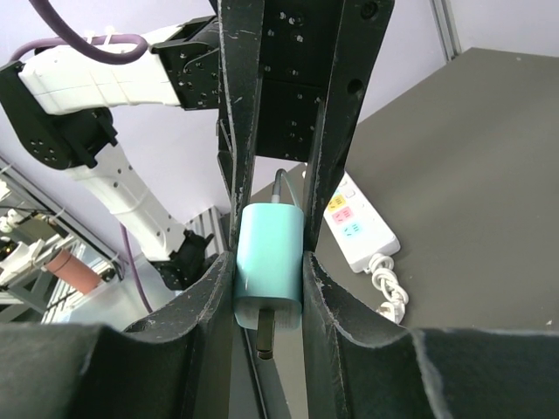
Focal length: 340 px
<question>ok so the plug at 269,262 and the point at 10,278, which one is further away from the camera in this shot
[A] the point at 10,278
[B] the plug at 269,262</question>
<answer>[A]</answer>
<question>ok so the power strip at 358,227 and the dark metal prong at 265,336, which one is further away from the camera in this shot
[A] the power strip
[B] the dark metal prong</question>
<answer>[A]</answer>
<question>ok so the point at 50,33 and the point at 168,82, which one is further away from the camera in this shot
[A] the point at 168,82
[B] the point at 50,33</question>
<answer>[B]</answer>
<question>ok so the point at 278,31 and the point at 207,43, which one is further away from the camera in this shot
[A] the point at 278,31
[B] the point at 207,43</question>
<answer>[B]</answer>
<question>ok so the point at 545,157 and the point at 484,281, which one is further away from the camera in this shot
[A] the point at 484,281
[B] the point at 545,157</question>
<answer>[B]</answer>
